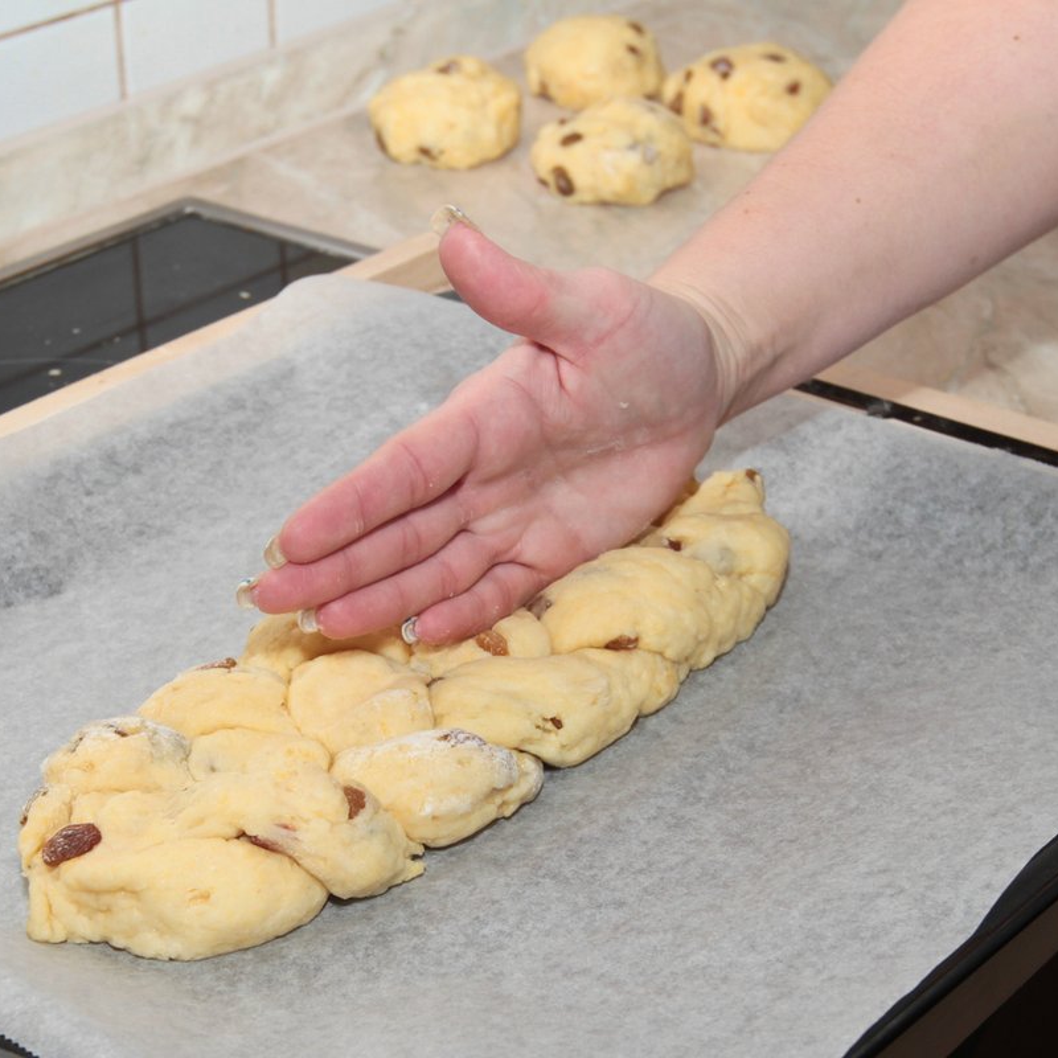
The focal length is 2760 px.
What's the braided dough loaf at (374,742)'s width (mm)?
104
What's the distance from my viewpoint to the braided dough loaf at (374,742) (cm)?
101.2
